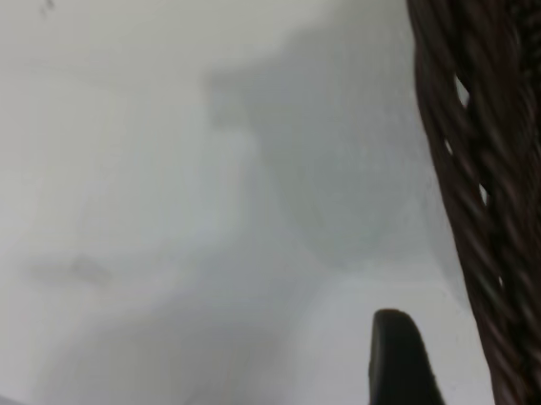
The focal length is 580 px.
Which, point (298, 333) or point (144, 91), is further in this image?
point (298, 333)

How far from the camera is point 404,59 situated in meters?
0.222

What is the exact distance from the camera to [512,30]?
0.208 meters

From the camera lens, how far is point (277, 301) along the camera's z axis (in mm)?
274

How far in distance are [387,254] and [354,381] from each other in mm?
73

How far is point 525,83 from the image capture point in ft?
0.703

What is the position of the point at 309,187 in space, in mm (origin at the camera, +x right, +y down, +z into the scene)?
(17, -7, 248)

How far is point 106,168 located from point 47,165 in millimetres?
27

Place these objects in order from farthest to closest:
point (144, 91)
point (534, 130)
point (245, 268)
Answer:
1. point (245, 268)
2. point (144, 91)
3. point (534, 130)

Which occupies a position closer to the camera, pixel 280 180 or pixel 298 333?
pixel 280 180

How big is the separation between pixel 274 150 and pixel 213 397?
0.141m

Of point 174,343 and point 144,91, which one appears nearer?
point 144,91

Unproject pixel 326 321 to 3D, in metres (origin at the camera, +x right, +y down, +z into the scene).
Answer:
(0.027, 0.057, 0.275)

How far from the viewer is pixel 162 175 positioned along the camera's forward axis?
0.836 ft

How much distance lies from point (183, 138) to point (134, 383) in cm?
14.0

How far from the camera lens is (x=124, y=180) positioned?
25.8 centimetres

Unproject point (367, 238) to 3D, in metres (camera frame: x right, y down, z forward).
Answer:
(0.043, 0.016, 0.254)

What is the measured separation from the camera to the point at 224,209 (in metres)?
0.257

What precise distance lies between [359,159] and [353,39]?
4.8 cm

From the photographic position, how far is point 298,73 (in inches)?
9.02

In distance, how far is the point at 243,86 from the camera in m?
0.234

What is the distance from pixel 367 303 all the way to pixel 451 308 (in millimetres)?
37

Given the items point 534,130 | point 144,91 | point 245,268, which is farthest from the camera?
point 245,268
